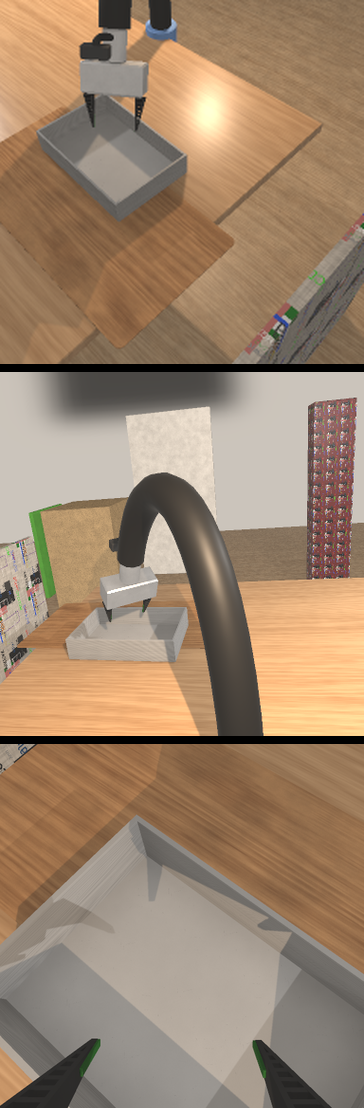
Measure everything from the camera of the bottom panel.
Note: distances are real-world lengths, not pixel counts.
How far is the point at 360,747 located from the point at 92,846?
1.088ft

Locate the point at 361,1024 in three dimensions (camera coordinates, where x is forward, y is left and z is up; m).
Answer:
(0.239, -0.150, -0.081)

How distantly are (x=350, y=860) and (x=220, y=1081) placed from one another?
24.1 centimetres

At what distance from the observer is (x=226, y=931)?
27.0 cm

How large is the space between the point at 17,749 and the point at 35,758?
238 mm

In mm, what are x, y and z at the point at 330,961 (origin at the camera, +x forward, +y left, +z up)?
(210, -108, -26)

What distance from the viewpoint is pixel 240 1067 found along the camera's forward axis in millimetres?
234

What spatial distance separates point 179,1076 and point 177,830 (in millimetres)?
232

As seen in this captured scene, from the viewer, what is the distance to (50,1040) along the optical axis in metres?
0.247

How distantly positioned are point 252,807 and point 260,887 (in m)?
0.096

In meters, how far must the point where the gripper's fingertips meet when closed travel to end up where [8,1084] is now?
0.166

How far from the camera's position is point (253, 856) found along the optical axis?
297 millimetres

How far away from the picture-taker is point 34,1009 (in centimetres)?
25.6

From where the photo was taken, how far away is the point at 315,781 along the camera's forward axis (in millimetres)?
327

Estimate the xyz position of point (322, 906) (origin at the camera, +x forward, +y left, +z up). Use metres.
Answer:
(0.277, -0.135, 0.019)

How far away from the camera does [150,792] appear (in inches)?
12.90

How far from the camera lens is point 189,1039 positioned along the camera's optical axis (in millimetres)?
242

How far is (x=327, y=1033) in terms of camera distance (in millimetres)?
238

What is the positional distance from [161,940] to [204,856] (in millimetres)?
98
